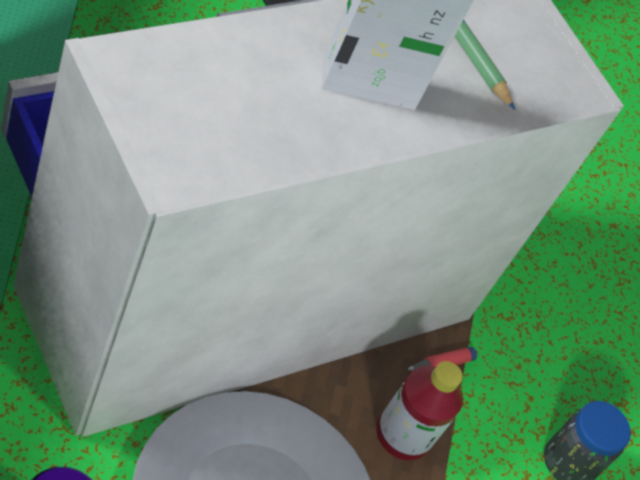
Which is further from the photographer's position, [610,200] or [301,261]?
[610,200]

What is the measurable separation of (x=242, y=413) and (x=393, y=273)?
22.7cm

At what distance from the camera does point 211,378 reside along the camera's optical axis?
57.25 inches

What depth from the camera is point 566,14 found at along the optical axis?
6.717ft

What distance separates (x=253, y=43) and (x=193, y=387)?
0.397m

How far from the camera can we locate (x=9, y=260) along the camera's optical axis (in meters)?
2.617

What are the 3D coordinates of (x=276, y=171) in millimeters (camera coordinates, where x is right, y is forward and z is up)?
(-37, 1179, 59)

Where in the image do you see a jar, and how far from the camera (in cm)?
(587, 442), 150.2 cm

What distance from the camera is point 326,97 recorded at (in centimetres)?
124.5

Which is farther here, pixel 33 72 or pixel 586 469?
pixel 33 72

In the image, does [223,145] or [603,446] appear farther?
[603,446]

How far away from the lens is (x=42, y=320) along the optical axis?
144.0 cm

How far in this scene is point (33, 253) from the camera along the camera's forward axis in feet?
4.642

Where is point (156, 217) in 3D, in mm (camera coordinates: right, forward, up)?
(-133, 1117, 18)

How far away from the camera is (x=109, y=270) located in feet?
4.019

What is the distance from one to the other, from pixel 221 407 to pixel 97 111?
43.7 centimetres

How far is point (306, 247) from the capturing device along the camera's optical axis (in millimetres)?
1290

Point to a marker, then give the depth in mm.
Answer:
(483, 63), 1309 mm

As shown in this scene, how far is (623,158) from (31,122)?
0.873 meters
